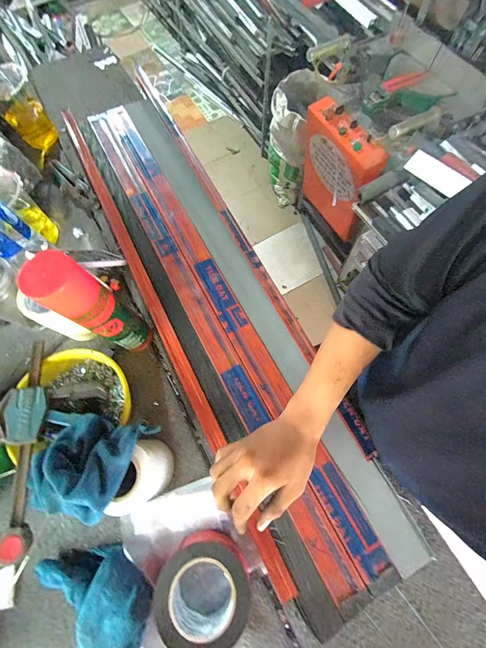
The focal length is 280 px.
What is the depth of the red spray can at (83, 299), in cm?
42.4
